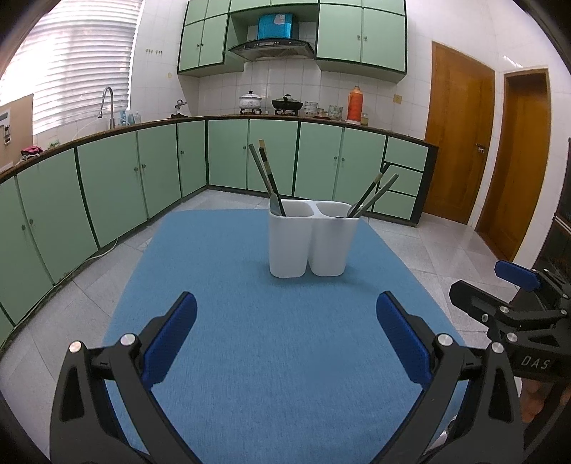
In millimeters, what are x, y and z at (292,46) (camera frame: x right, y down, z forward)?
(47, -1679, 1421)

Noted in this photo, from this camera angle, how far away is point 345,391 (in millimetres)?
210

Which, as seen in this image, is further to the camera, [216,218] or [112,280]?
[112,280]

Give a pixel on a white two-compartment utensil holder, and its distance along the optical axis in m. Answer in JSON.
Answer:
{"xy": [315, 244], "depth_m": 0.370}

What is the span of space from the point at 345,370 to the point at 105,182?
1.53m

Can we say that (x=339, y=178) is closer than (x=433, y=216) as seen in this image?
Yes

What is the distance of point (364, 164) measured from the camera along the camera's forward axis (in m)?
1.68

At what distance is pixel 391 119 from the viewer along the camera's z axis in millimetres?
1861

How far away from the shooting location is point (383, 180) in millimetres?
1694

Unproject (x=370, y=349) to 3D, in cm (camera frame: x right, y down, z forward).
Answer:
(11.7, 16.2, 26.4)

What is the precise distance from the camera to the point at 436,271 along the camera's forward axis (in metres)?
1.27

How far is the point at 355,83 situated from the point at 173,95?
6.457ft

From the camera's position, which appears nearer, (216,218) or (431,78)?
(216,218)

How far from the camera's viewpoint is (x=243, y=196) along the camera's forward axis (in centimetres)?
211.6

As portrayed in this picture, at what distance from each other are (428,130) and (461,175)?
2.204ft

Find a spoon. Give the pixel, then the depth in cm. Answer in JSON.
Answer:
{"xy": [274, 204], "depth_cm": 33.1}

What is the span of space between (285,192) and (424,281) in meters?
1.41

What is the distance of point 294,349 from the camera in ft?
0.87

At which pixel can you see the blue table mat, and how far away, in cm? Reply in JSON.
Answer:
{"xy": [271, 343], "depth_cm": 27.1}

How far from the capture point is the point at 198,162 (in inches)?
77.43
